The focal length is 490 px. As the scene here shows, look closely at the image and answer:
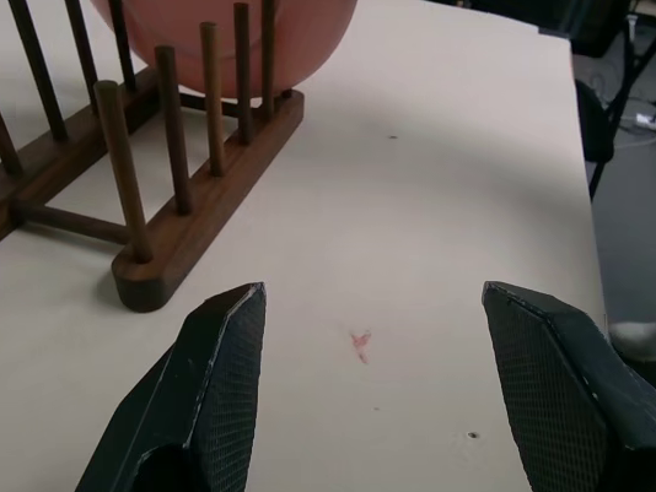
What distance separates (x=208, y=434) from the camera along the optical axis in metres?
0.064

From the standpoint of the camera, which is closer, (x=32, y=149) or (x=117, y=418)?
(x=117, y=418)

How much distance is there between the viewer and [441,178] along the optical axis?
1.054 feet

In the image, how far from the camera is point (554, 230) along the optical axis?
0.951 ft

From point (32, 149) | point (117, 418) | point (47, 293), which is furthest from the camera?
point (32, 149)

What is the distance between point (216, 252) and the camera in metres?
0.247

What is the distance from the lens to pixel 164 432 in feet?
0.197

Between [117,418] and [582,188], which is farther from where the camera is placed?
[582,188]

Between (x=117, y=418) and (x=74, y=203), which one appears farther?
(x=74, y=203)

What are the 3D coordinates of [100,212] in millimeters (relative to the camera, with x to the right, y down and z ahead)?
(-122, -18, 260)

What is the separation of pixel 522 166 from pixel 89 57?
292 mm

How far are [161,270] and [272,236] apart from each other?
0.069m

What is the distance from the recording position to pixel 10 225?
242 mm

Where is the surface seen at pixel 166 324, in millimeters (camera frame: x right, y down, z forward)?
(-69, 34, 209)

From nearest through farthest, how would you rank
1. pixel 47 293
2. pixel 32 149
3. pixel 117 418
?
pixel 117 418
pixel 47 293
pixel 32 149

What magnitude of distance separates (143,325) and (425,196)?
0.181 m

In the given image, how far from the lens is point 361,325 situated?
21.6 cm

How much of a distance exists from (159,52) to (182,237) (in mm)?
80

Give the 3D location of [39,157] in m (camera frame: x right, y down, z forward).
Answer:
(-0.158, -0.048, 0.266)

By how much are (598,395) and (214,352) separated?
5.2cm

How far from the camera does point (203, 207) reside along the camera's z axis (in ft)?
0.795

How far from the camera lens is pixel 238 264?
0.793ft

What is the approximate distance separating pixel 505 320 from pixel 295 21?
251mm
